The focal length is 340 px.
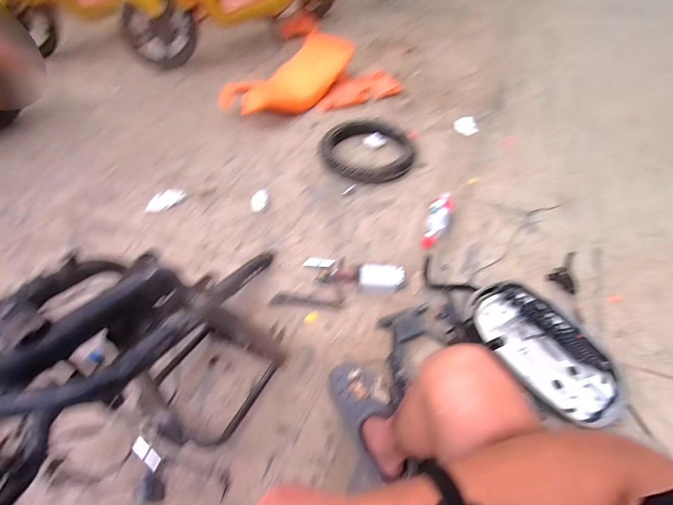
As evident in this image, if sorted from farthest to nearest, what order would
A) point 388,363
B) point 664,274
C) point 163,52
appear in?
1. point 163,52
2. point 664,274
3. point 388,363

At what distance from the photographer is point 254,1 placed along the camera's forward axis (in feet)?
6.107

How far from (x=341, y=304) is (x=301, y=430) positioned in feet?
1.058

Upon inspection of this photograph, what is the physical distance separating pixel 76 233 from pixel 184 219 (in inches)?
13.61

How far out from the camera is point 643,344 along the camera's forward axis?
34.44 inches

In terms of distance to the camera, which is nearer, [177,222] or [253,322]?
[253,322]

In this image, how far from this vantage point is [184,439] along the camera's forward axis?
25.54 inches

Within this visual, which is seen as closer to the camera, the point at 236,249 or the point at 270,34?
the point at 236,249

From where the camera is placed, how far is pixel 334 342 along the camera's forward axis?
0.849 m

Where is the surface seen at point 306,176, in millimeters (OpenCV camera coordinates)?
(-110, -277, 1257)

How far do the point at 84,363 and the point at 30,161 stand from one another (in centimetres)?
154.7

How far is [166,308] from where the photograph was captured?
0.430 m

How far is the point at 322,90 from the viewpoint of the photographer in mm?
1530

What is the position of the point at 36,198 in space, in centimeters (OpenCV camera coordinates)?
(-111.3, -20.0, 127.1)

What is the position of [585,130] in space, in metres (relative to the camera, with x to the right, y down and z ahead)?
(1.064, -0.521, 1.469)

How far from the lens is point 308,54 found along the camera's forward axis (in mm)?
1482

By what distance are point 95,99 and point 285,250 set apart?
4.940 ft

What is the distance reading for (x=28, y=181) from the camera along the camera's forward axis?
1363mm

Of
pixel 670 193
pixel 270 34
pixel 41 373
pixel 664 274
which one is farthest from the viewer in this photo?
pixel 270 34

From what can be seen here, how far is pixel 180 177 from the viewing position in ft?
4.168

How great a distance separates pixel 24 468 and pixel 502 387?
446mm

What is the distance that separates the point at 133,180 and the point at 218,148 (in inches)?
13.16
